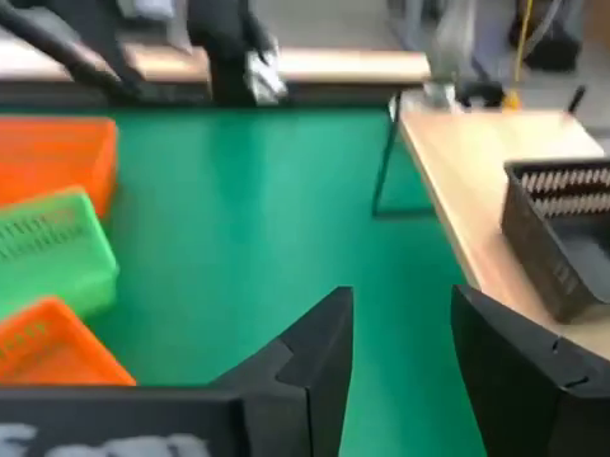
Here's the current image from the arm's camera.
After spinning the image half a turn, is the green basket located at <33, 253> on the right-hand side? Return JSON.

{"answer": "yes"}

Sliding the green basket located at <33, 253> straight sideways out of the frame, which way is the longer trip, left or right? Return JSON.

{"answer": "right"}

